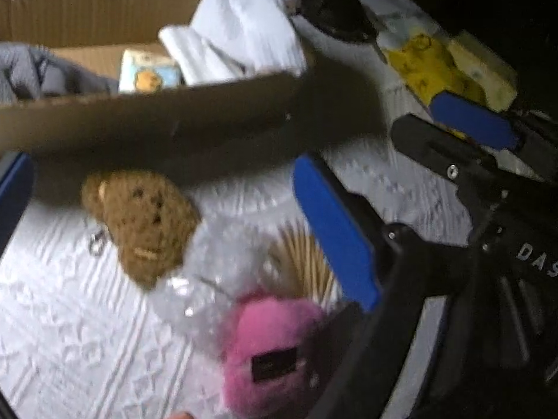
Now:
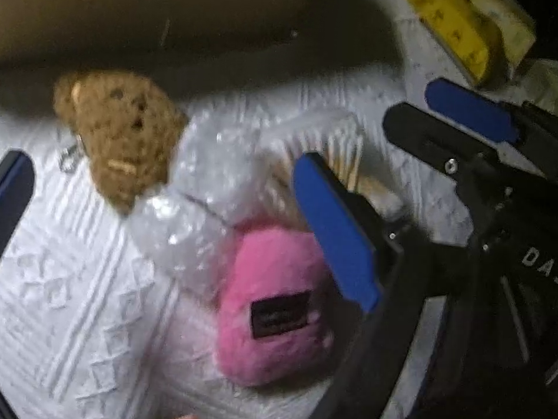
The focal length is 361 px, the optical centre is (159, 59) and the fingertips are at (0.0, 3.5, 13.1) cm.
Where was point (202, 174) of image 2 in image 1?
[212, 262]
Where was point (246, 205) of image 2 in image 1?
[247, 285]
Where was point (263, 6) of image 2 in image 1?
[261, 101]
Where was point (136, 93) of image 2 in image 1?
[154, 192]
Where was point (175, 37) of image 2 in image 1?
[182, 128]
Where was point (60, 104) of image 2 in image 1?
[89, 201]
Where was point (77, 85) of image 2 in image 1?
[103, 185]
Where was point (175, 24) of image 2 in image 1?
[183, 122]
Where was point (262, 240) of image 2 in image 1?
[259, 308]
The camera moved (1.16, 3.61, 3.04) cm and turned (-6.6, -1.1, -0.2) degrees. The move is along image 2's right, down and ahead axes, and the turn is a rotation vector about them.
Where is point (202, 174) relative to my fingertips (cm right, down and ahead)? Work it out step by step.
Match in image 1: (212, 262)
Lens distortion: too large to triangulate
Depth by eye ≈ 13.7 cm
Right of the camera ≈ 1.7 cm
Down from the camera ≈ 4.6 cm
Offset = (right, down, depth) − fingertips = (1.7, 4.6, 13.7) − (0.0, 3.5, 13.1) = (1.7, 1.1, 0.6) cm
Is that point where the fingertips would close? maybe
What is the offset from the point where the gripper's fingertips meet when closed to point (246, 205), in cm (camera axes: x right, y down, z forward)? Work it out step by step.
Match in image 1: (247, 285)
Lens distortion: too large to triangulate
Depth by eye ≈ 13.0 cm
Right of the camera ≈ 3.4 cm
Down from the camera ≈ 5.7 cm
Offset = (right, down, depth) − fingertips = (3.4, 5.7, 13.0) − (0.0, 3.5, 13.1) = (3.4, 2.2, -0.1) cm
Is that point where the fingertips would close? no
